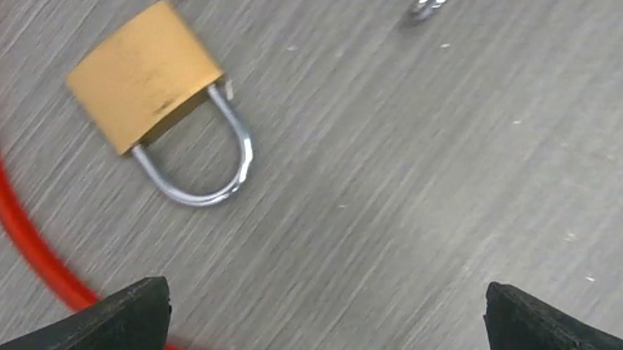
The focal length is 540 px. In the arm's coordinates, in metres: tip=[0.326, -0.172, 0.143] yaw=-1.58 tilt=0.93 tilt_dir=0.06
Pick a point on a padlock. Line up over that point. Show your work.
Padlock: at (149, 74)
Spot straight below the gripper: (351, 274)
Error right in the picture ≈ -0.098 m
Error up in the picture ≈ 0.098 m
Picture right, in the arm's axes = (cos(yaw), sin(yaw)) = (cos(-1.58), sin(-1.58)) = (-0.009, -1.000)
Picture up, in the arm's axes = (-sin(yaw), cos(yaw)) = (1.000, -0.009)
Move = error right × picture right + error up × picture up = -0.098 × (-0.009, -1.000) + 0.098 × (1.000, -0.009) = (0.099, 0.097) m
Goal = tip + move = (0.326, -0.172) + (0.099, 0.097) = (0.425, -0.075) m
Length of the move = √(0.099² + 0.097²) = 0.139 m
Lined up already (within 0.02 m)? 0.139 ≥ 0.02, so no
